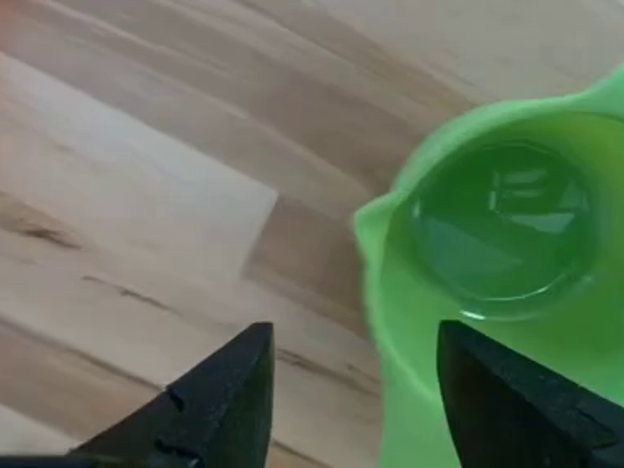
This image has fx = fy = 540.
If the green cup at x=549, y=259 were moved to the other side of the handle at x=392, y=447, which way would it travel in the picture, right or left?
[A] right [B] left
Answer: B
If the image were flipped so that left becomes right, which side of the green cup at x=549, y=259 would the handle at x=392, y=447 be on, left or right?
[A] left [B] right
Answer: B
